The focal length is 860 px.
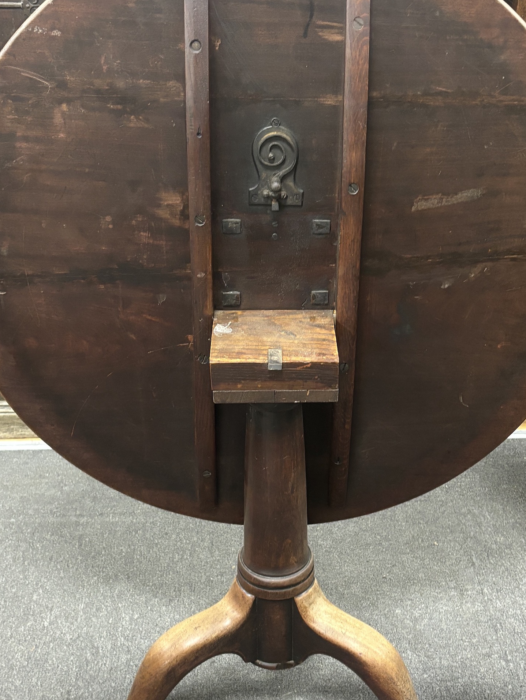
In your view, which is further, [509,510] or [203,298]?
[509,510]

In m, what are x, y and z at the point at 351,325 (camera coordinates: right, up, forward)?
(0.12, 0.03, 1.17)

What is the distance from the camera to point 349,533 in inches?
82.5

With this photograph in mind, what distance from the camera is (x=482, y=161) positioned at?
1.09m

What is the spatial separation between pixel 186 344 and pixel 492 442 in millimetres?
489

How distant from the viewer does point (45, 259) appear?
115 cm

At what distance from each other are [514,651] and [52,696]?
0.92 metres

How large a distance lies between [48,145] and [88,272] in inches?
6.8

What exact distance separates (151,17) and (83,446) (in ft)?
2.04

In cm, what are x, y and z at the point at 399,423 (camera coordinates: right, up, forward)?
(20, -11, 130)

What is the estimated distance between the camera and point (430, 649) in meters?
1.75

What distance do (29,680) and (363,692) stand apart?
2.14 feet

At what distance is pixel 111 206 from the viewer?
1114 millimetres

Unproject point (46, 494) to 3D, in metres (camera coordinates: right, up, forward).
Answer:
(-0.56, -0.38, 2.24)

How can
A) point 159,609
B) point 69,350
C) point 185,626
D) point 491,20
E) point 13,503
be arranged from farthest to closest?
point 13,503, point 159,609, point 185,626, point 69,350, point 491,20

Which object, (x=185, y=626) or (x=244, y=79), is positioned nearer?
(x=244, y=79)

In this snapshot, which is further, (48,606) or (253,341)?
(48,606)

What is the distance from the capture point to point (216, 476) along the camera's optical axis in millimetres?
1378

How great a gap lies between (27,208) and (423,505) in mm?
1388

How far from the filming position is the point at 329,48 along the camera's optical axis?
1.04 meters

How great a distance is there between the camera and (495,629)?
1.79m

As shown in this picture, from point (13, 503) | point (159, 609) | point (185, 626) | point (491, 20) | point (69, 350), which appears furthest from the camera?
point (13, 503)

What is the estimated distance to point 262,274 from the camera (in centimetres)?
116
